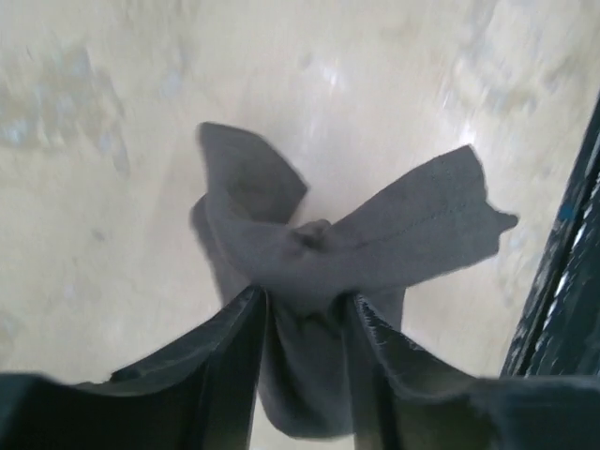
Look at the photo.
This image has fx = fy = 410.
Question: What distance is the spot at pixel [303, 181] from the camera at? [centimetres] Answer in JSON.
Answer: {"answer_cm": 34.7}

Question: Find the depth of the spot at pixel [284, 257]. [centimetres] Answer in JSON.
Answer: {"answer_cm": 15.2}

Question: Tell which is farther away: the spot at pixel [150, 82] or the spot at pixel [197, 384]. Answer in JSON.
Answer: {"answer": "spot at pixel [150, 82]"}

